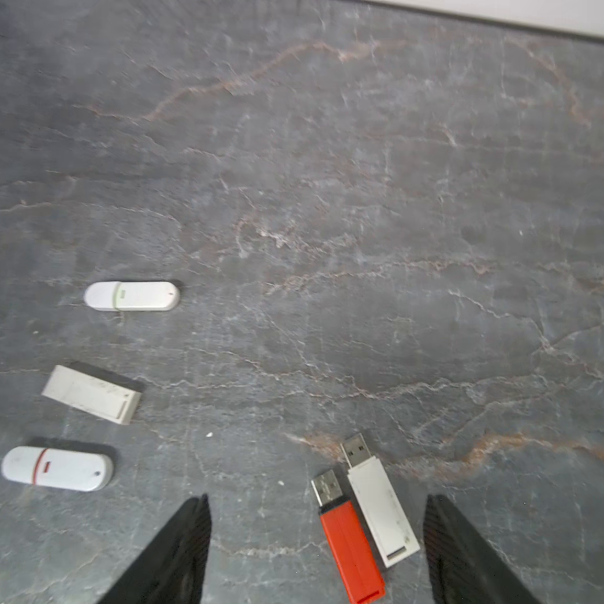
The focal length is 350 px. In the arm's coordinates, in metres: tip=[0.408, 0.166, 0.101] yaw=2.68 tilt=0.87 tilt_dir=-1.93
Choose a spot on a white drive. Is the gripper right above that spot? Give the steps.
White drive: at (382, 514)
Going straight down, the gripper lands at: (340, 495)
Error right in the picture: about 0.020 m
Error up in the picture: about -0.008 m
Picture right, in the arm's axes = (cos(yaw), sin(yaw)) = (cos(2.68), sin(2.68)) = (-0.895, 0.445)
Picture up, in the arm's axes = (-sin(yaw), cos(yaw)) = (-0.445, -0.895)
Move = error right * picture right + error up * picture up = 0.020 * (-0.895, 0.445) + (-0.008) * (-0.445, -0.895) = (-0.014, 0.016) m
Target = tip + move = (0.408, 0.166) + (-0.014, 0.016) = (0.394, 0.182) m
Distance to move = sqrt((-0.014)^2 + 0.016^2) = 0.021 m
Lined up (within 0.02 m)? 0.021 >= 0.02, so no
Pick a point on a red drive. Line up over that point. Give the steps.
Red drive: at (350, 554)
Going straight down, the gripper lands at: (340, 495)
Error right in the picture: about 0.004 m
Error up in the picture: about -0.024 m
Picture right, in the arm's axes = (cos(yaw), sin(yaw)) = (cos(2.68), sin(2.68)) = (-0.895, 0.445)
Picture up, in the arm's axes = (-sin(yaw), cos(yaw)) = (-0.445, -0.895)
Move = error right * picture right + error up * picture up = 0.004 * (-0.895, 0.445) + (-0.024) * (-0.445, -0.895) = (0.007, 0.023) m
Target = tip + move = (0.408, 0.166) + (0.007, 0.023) = (0.415, 0.189) m
Distance to move = sqrt(0.007^2 + 0.023^2) = 0.024 m
Lined up already (within 0.02 m)? 0.024 >= 0.02, so no
